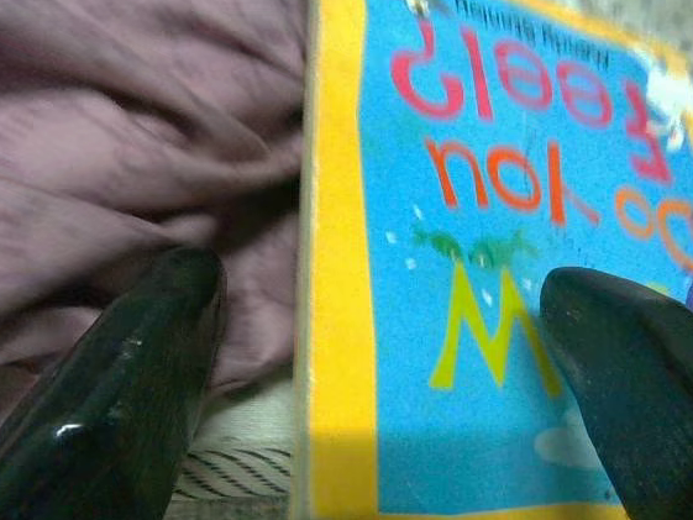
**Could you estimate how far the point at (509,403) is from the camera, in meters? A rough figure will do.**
The depth of the point at (509,403) is 0.10 m.

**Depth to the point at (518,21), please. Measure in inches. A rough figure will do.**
The camera is separated from the point at (518,21) by 6 in.

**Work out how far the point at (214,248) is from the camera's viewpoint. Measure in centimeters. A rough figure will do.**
The point at (214,248) is at a depth of 10 cm.

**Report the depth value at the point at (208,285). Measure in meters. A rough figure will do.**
Along the camera's viewing axis, the point at (208,285) is 0.09 m out.

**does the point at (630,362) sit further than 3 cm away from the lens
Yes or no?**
yes

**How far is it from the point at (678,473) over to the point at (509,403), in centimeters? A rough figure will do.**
The estimated distance from the point at (509,403) to the point at (678,473) is 4 cm.

